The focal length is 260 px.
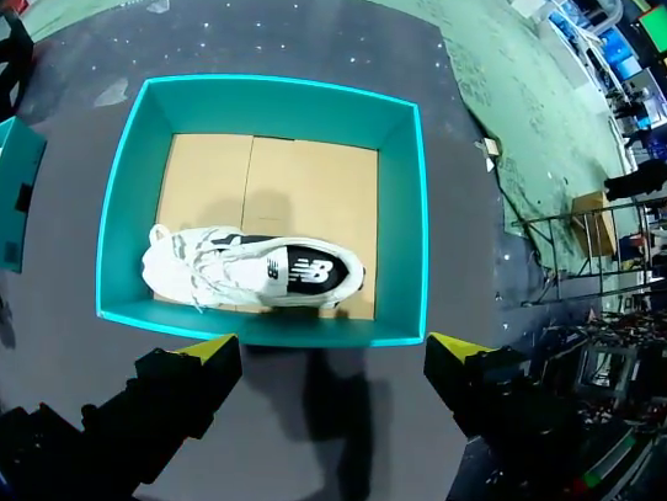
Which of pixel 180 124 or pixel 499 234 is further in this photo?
pixel 499 234

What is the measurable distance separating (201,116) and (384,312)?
15.83 inches

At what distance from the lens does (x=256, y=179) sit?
37.9 cm

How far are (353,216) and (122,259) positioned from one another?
0.343 m

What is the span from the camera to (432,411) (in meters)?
0.414

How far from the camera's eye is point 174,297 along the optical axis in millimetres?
287

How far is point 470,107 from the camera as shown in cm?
151.5

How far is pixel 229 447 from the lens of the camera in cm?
32.5

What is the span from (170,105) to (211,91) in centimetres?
7.5

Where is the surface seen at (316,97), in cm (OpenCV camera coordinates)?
(-2.2, -19.7, 29.7)

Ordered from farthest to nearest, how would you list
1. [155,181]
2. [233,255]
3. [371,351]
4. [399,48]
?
[399,48], [371,351], [155,181], [233,255]

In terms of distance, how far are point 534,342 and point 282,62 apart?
7.476 feet

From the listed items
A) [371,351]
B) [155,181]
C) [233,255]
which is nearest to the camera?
[233,255]

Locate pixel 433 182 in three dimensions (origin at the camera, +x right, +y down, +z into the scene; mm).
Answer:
(187, -126, 452)

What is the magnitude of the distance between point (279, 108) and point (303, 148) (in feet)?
0.298

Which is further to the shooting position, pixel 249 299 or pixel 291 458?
pixel 291 458

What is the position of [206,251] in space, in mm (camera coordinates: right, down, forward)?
(-149, 2, 280)

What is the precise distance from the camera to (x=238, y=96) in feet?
0.935

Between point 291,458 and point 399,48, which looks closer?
point 291,458

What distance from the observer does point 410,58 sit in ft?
4.717

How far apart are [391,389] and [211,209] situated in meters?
0.417

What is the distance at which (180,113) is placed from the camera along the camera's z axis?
30.2 centimetres

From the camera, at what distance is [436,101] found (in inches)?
56.26
